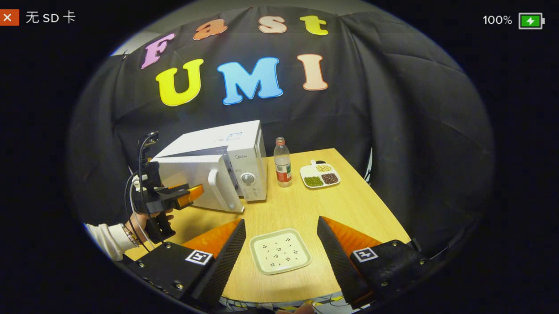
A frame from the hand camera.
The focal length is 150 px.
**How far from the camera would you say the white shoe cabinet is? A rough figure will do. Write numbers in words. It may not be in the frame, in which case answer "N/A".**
N/A

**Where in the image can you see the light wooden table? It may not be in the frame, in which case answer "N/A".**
<350, 207>

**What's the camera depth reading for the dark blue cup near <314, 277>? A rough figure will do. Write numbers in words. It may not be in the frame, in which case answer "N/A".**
N/A

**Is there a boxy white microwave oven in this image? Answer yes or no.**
yes

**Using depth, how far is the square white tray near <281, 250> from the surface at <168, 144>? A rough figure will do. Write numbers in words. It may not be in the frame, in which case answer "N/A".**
eighty-five centimetres

